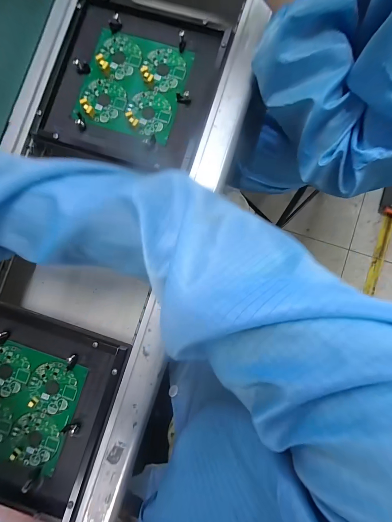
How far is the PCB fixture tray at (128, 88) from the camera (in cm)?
33.9
